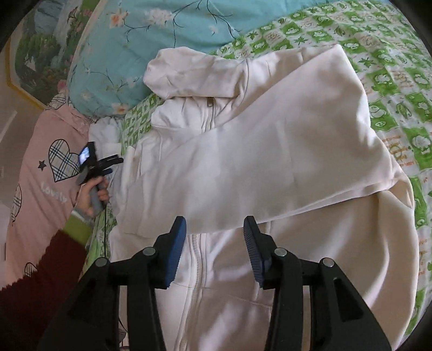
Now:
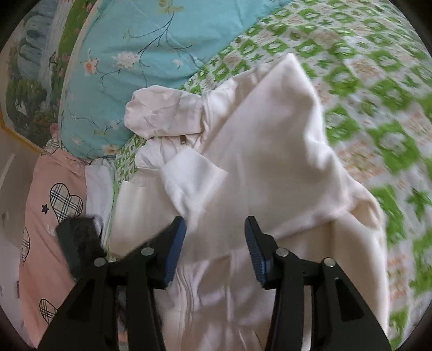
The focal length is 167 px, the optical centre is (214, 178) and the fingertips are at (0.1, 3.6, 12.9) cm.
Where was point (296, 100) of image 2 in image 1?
[344, 85]
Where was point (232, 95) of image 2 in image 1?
[273, 68]
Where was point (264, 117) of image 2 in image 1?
[310, 94]
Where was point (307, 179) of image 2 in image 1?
[357, 154]
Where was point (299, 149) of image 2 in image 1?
[348, 128]
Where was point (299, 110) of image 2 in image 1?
[347, 95]
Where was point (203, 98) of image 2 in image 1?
[244, 63]
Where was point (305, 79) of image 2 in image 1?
[353, 70]
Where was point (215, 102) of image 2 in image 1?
[256, 70]
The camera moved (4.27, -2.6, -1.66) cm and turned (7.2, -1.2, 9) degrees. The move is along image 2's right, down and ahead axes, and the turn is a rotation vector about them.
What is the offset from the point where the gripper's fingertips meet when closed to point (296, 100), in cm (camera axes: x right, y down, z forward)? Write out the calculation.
In image 1: (344, 85)
Lens distortion: too large to triangulate
Estimated depth ≈ 14.3 cm
Right of the camera ≈ 8.5 cm
Down from the camera ≈ -8.1 cm
Offset = (right, down, depth) − fingertips = (8.5, -8.1, 14.3) − (0.1, 3.6, 12.9) = (8.4, -11.7, 1.4) cm
Would closing now pinch that exact spot? no
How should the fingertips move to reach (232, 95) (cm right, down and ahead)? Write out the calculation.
In image 1: (273, 68)
Lens distortion: too large to triangulate
Estimated depth ≈ 24.2 cm
Right of the camera ≈ 2.8 cm
Down from the camera ≈ -13.2 cm
Offset = (right, down, depth) − fingertips = (2.8, -13.2, 24.2) − (0.1, 3.6, 12.9) = (2.7, -16.8, 11.3) cm
Would closing now pinch that exact spot? no
